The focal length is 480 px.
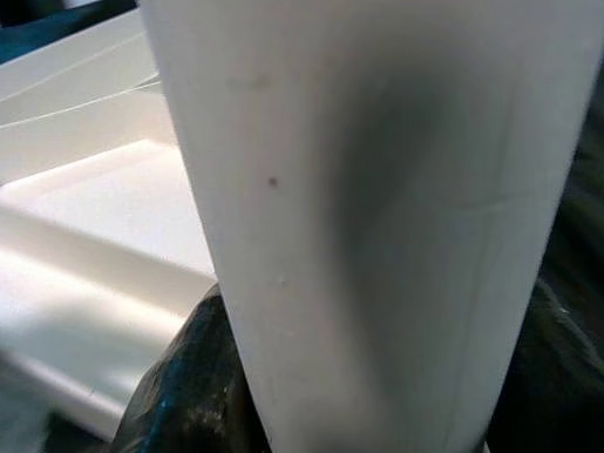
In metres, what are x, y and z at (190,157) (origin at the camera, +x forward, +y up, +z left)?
(0.054, 0.008, 0.013)

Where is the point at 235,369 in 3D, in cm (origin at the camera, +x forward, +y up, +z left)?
(6.3, -1.9, 0.9)

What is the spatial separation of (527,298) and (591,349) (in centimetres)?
1.4

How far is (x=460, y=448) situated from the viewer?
0.06m

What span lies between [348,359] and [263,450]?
26 millimetres

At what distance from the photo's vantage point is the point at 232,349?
6.5 centimetres

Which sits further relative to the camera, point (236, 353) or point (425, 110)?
point (236, 353)

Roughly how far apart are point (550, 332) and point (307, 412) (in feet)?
0.11

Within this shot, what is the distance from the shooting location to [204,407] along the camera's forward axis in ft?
0.19

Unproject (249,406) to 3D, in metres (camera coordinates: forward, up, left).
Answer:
(0.064, -0.024, 0.007)

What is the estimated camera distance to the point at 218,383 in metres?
0.06

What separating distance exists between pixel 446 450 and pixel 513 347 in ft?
0.05

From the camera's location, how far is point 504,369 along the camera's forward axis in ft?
0.20

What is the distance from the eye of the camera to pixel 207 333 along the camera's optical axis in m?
0.07

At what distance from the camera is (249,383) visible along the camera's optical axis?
6.1 cm

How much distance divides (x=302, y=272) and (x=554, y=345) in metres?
0.04

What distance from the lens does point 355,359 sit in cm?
5.1

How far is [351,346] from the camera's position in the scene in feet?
0.17

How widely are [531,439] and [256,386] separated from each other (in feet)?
0.12
